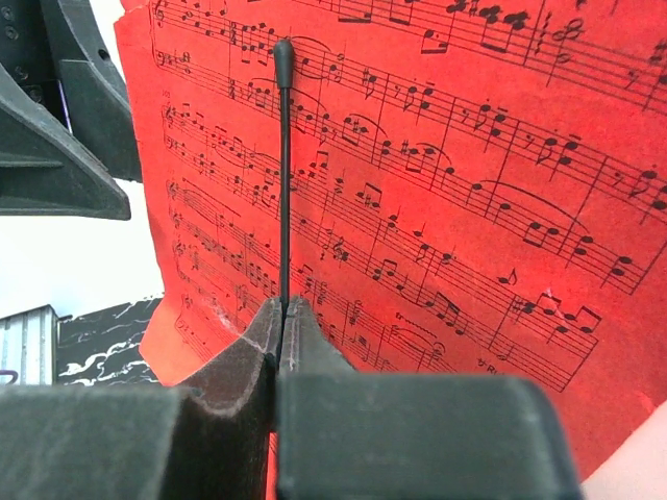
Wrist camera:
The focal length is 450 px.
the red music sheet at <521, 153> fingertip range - 0.084 meters.
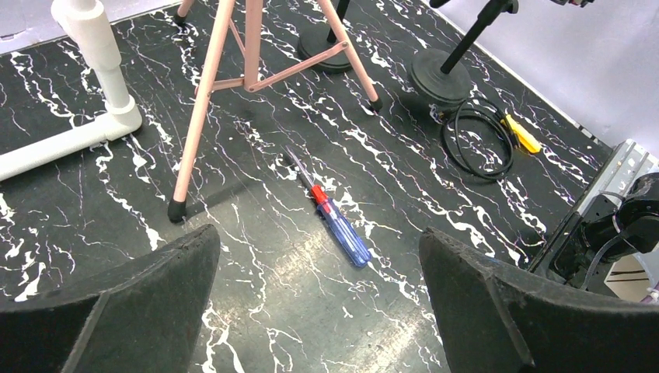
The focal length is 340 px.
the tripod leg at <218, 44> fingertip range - 0.257 meters.
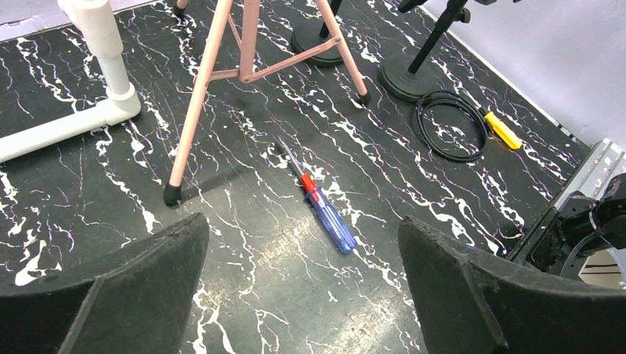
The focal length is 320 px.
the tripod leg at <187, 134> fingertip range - 0.260 meters.
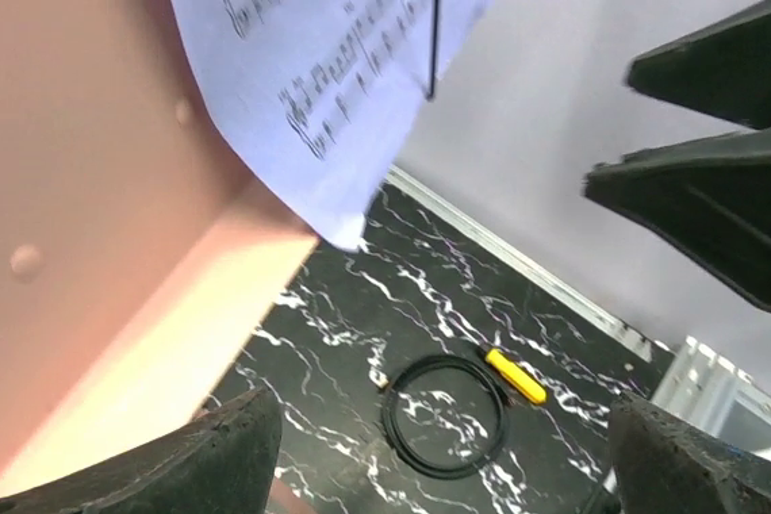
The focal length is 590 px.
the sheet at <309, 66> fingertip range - 0.133 meters.
